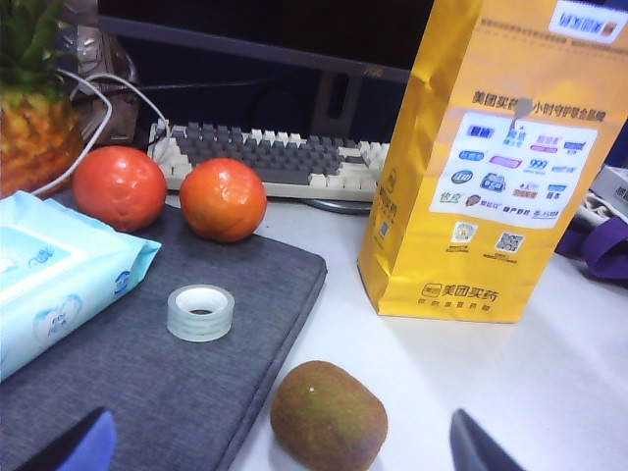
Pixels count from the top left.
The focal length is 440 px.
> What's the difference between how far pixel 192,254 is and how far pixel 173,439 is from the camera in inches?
Approximately 6 in.
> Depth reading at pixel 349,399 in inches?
Approximately 10 in.
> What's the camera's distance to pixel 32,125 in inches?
Approximately 16 in.
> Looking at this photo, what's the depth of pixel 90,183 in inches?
Approximately 15 in.
